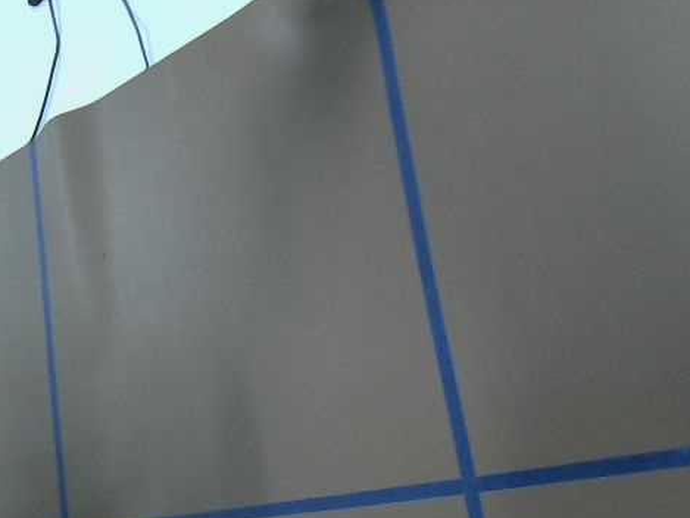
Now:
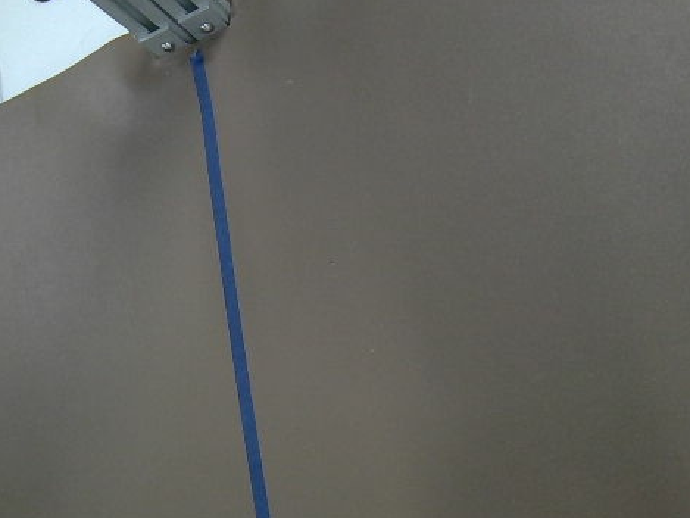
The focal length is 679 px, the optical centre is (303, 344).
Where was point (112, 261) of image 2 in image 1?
[288, 197]
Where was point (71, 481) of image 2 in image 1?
[259, 405]
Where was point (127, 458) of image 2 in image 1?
[314, 380]
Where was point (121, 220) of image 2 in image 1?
[295, 157]
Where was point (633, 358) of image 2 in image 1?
out of view
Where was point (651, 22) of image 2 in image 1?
out of view
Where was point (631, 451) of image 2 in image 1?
out of view
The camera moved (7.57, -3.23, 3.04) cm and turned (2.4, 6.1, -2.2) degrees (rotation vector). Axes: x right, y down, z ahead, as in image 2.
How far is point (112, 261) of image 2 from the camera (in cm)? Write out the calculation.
In image 1: (288, 197)
Lens distortion: small
Corrected for the turn = (288, 197) rotated by (-2.4, -6.1, 2.2) degrees = (221, 224)
Shift in x = 221 - 112 = 109 px
Pixels from centre = 221 - 303 = -82 px
Depth = (focal length * move right - pixels from centre * move ahead) / shift = (679 * 7.57 - (-82) * 3.04) / 109 = (5140.03 - (-249.28)) / 109 = 5389.31 / 109 = 49.4 cm
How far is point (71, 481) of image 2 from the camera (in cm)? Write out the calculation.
In image 1: (259, 405)
Lens distortion: small
Corrected for the turn = (259, 405) rotated by (-2.4, -6.1, 2.2) degrees = (182, 432)
Shift in x = 182 - 71 = 111 px
Pixels from centre = 182 - 303 = -121 px
Depth = (focal length * move right - pixels from centre * move ahead) / shift = (679 * 7.57 - (-121) * 3.04) / 111 = (5140.03 - (-367.84)) / 111 = 5507.87 / 111 = 49.6 cm
